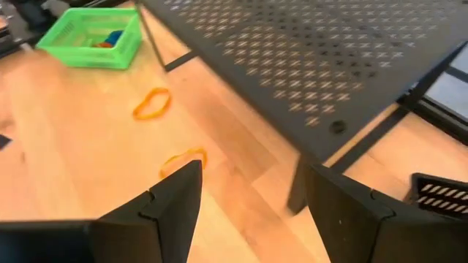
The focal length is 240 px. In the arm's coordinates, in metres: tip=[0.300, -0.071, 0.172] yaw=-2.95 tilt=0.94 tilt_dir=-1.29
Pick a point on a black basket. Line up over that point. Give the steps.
Black basket: pixel (437, 194)
Going straight down, the gripper lands at: (262, 237)
Gap right in the picture ≈ 0.180 m
Gap up in the picture ≈ 0.032 m
Picture right, in the arm's axes = (cos(yaw), sin(yaw)) = (cos(-2.95), sin(-2.95)) = (-0.982, -0.190)
Picture up, in the arm's axes = (-sin(yaw), cos(yaw)) = (0.190, -0.982)
Move = gap right · picture right + gap up · picture up = 0.180 · (-0.982, -0.190) + 0.032 · (0.190, -0.982) = (-0.171, -0.066) m
Target = tip + move = (0.300, -0.071) + (-0.171, -0.066) = (0.129, -0.137) m
Length of the move = √((-0.171)² + (-0.066)²) = 0.183 m
Lined up to begin with (within 0.02 m)? 0.183 ≥ 0.02, so no
